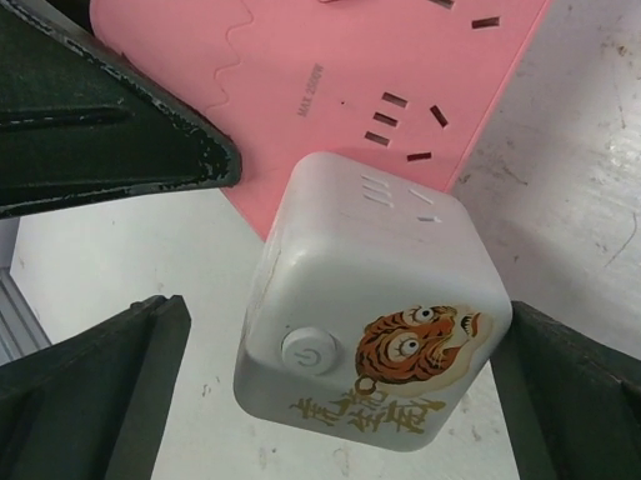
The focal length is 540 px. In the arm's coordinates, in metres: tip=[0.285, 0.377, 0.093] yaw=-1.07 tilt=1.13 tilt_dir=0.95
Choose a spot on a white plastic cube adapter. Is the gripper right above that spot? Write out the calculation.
White plastic cube adapter: pixel (377, 323)
Where the gripper would land: (334, 308)
Offset right in the image ≈ 0.025 m
Offset up in the image ≈ -0.002 m
Image right, in the arm's axes = (cos(yaw), sin(yaw)) = (cos(-1.07), sin(-1.07)) = (0.480, -0.877)
Image up, in the arm's axes = (-sin(yaw), cos(yaw)) = (0.877, 0.480)
Move = offset right × image right + offset up × image up = 0.025 × (0.480, -0.877) + (-0.002) × (0.877, 0.480) = (0.010, -0.023) m
New position = tip + move = (0.285, 0.377) + (0.010, -0.023) = (0.295, 0.354) m
Length of the move = √(0.010² + (-0.023)²) = 0.025 m
Lined up (within 0.02 m)? 0.025 ≥ 0.02, so no
